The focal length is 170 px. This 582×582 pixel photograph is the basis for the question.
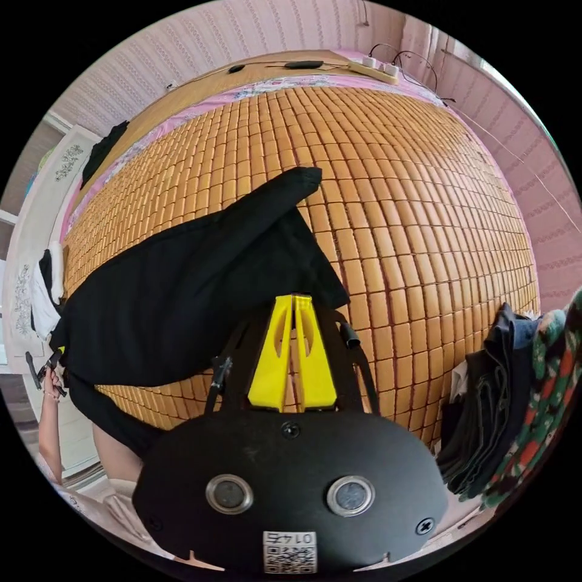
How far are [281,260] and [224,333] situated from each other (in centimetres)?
10.6

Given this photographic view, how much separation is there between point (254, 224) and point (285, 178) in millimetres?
70

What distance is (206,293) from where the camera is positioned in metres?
0.189

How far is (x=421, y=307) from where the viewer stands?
0.162 m

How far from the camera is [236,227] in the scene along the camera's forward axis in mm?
184

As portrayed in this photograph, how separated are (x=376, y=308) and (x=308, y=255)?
9.3 centimetres

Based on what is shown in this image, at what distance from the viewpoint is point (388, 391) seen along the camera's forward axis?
0.160m

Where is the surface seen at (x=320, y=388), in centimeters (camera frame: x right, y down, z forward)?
(1.1, 3.7, 6.2)

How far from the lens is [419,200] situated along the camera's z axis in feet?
0.566

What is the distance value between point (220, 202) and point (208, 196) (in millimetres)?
30

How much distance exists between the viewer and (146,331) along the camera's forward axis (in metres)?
0.195

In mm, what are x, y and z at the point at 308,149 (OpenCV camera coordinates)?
(24, -221, 197)

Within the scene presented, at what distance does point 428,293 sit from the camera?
16.2 centimetres

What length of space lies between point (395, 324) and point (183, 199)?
35.0cm

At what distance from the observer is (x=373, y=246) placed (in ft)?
0.576

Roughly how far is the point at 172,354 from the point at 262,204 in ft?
0.729

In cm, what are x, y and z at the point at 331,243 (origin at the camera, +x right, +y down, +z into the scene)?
(4.4, -6.0, 18.1)

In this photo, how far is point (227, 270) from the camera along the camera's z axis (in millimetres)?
191
